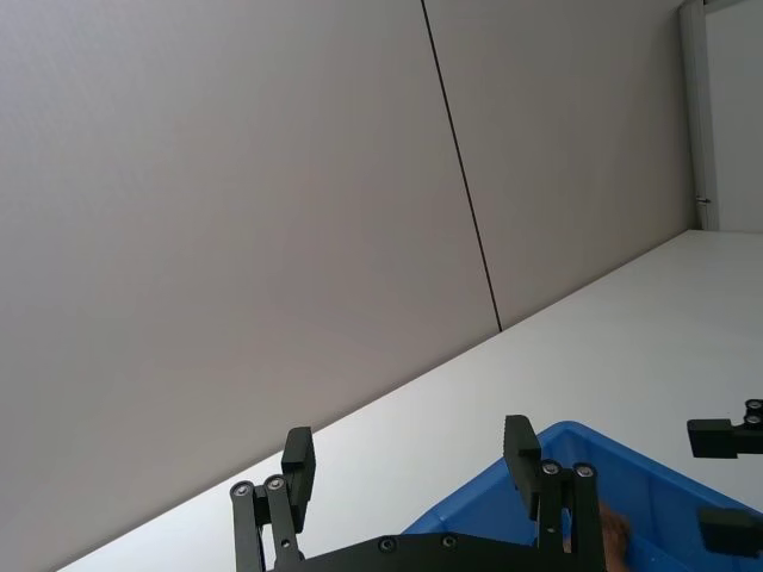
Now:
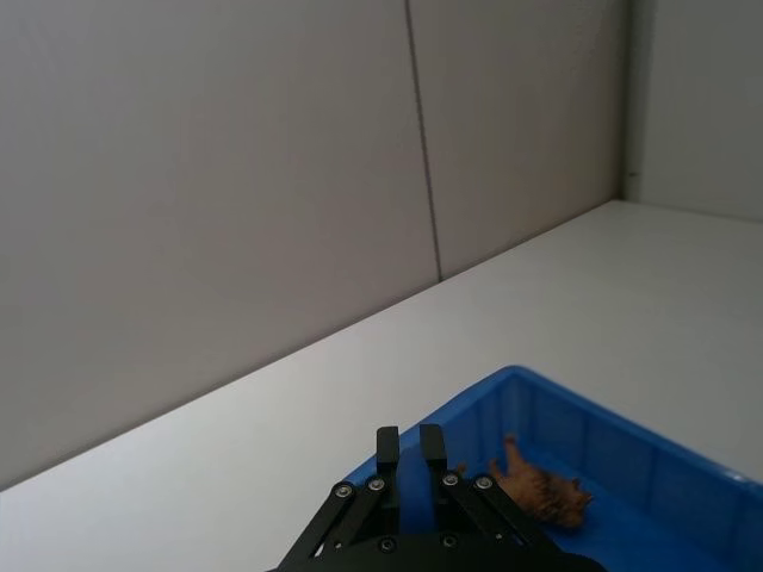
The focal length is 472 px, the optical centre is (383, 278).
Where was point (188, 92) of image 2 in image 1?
[237, 174]
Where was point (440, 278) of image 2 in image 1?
[499, 327]
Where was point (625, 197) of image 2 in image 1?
[701, 226]
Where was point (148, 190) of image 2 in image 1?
[205, 265]
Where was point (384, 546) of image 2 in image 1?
on the gripper
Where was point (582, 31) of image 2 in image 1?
[626, 65]
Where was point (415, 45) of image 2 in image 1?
[449, 104]
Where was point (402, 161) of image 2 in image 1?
[447, 215]
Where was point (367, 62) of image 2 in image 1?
[403, 126]
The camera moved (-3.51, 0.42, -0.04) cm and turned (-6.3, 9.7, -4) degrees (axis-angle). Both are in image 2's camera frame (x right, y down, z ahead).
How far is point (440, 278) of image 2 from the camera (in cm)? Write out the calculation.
Match in image 1: (499, 327)
Lens distortion: small
Corrected for the turn = (499, 327) rotated by (6.3, -9.7, 4) degrees = (415, 279)
Parallax in x = 415 − 440 = -25 px
Pixels from centre = 415 − 383 = 32 px
Depth = (focal length × move right − pixels from centre × move ahead) / parallax = (472 × (-3.51) − 32 × (-0.04)) / (-25) = (-1656.72 − (-1.28)) / (-25) = -1655.44 / (-25) = 66.2 cm
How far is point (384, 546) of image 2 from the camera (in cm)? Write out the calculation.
Match in image 1: it moves with the camera, so can't triangulate
Depth by eye ≈ 11.9 cm
